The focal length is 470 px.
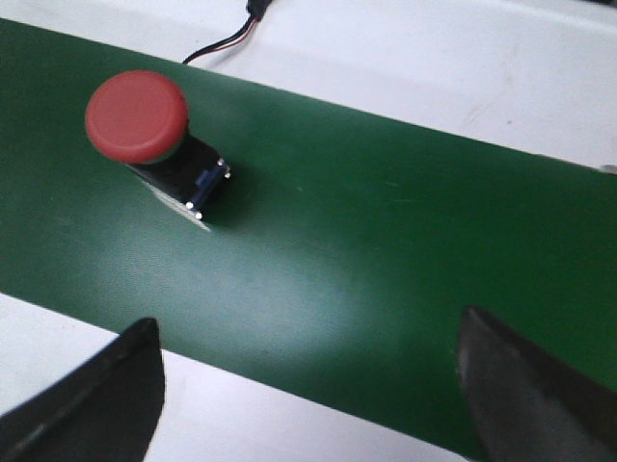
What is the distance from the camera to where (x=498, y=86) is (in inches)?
13.05

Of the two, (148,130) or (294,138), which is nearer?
(148,130)

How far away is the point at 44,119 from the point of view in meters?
0.261

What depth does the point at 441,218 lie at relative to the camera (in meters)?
0.236

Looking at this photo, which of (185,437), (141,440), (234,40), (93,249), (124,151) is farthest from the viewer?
(234,40)

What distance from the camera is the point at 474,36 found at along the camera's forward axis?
345 mm

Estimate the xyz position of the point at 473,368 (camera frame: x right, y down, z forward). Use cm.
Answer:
(3.7, 3.3, 10.5)

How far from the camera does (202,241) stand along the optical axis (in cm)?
23.7

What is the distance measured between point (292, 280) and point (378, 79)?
6.99 inches

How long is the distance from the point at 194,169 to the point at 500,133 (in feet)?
0.708

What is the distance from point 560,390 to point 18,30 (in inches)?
12.72

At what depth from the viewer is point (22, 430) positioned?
0.227 ft

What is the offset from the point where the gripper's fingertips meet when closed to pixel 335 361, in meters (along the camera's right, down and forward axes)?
(0.011, 0.033, 0.102)

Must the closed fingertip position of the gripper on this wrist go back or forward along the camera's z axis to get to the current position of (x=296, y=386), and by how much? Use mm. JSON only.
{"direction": "forward", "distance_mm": 101}

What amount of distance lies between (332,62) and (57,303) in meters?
0.236

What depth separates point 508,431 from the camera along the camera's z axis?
0.299ft

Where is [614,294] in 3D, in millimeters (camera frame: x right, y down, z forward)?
(144, 34, 223)

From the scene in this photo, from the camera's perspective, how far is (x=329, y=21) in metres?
0.354

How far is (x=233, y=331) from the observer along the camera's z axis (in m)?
0.224

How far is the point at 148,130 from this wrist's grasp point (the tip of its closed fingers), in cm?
9.6

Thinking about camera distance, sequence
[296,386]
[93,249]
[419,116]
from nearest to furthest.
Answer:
[296,386]
[93,249]
[419,116]

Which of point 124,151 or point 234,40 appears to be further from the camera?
point 234,40

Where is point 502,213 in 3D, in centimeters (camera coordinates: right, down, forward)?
(9.7, -0.3, 23.5)

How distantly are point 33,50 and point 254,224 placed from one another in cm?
16.8

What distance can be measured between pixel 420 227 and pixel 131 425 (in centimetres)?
17.2

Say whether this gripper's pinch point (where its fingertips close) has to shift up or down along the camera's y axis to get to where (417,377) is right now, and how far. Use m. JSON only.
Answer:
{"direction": "down", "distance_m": 0.039}
